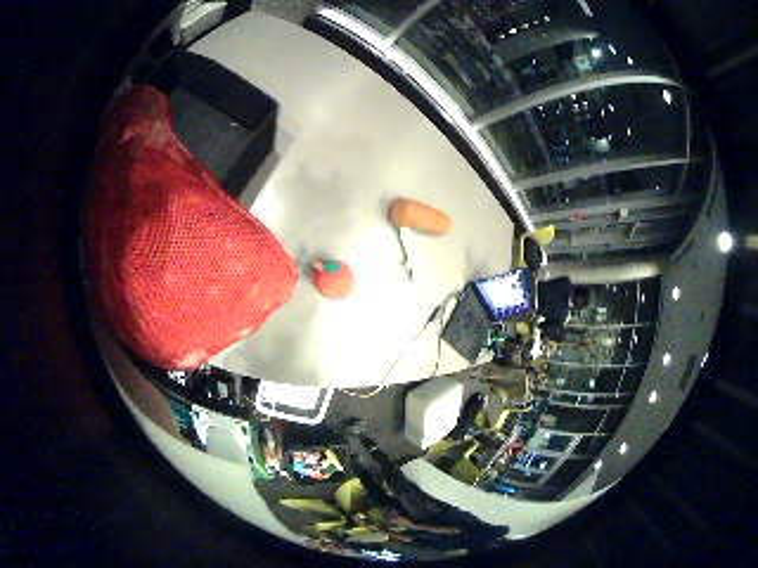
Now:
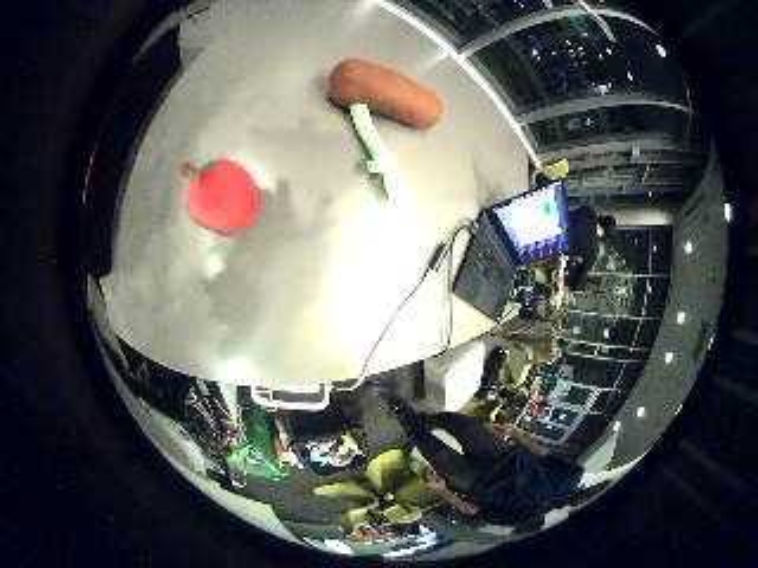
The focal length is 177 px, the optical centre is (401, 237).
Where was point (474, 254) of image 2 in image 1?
[459, 313]
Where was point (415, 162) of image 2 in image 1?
[430, 256]
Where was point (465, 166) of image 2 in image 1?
[460, 254]
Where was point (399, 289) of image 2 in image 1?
[411, 333]
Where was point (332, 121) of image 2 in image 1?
[389, 234]
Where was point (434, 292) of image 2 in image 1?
[430, 336]
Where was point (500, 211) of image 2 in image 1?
[480, 285]
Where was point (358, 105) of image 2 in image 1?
[405, 227]
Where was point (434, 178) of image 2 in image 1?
[439, 265]
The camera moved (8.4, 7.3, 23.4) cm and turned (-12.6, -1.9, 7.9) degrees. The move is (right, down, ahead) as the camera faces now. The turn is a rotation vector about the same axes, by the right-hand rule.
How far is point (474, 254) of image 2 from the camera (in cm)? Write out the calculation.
In image 1: (459, 313)
Lens distortion: small
Corrected for the turn = (459, 313) rotated by (12.6, 1.9, -7.9) degrees = (469, 263)
Shift in y = 263 − 254 = 9 px, too small to triangulate
Depth by eye ≈ 44.2 cm
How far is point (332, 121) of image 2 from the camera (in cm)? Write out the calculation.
In image 1: (389, 234)
Lens distortion: too large to triangulate
Depth by eye ≈ 24.0 cm
